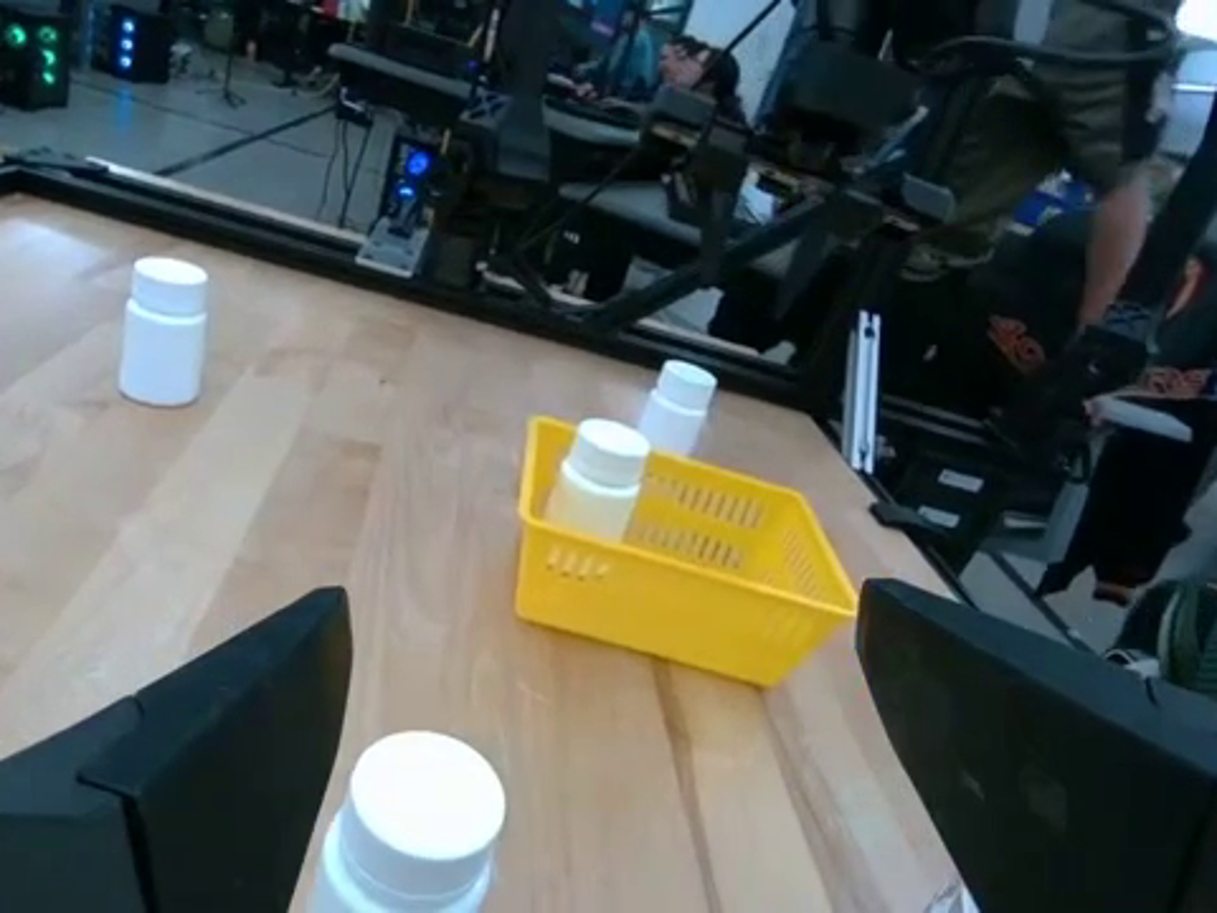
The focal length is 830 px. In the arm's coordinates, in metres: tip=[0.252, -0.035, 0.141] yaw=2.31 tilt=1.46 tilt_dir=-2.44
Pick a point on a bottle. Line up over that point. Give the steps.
Bottle: at (406, 850)
Spot straight below the gripper: below the picture
Error right in the picture ≈ -0.009 m
Error up in the picture ≈ 0.026 m
Picture right, in the arm's axes = (cos(yaw), sin(yaw)) = (cos(2.31), sin(2.31)) = (-0.674, 0.739)
Picture up, in the arm's axes = (-sin(yaw), cos(yaw)) = (-0.739, -0.674)
Move = error right × picture right + error up × picture up = -0.009 × (-0.674, 0.739) + 0.026 × (-0.739, -0.674) = (-0.013, -0.024) m
Goal = tip + move = (0.252, -0.035) + (-0.013, -0.024) = (0.239, -0.059) m
Distance to move = √((-0.013)² + (-0.024)²) = 0.027 m
Lined up to begin with (within 0.02 m)? 0.027 ≥ 0.02, so no
